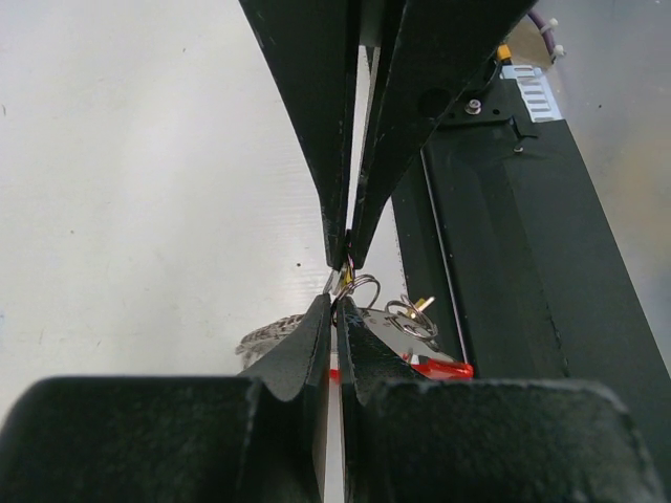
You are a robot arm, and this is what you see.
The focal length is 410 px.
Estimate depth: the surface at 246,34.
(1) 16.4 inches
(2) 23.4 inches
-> 1
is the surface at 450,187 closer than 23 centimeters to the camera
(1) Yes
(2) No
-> 2
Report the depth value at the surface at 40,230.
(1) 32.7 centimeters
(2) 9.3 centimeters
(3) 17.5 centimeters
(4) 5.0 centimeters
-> 1
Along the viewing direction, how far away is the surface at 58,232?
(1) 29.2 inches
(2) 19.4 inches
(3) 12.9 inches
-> 3
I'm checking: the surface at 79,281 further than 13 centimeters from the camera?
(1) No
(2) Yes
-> 2
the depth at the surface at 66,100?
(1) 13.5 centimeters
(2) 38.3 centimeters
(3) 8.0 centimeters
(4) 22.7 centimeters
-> 2
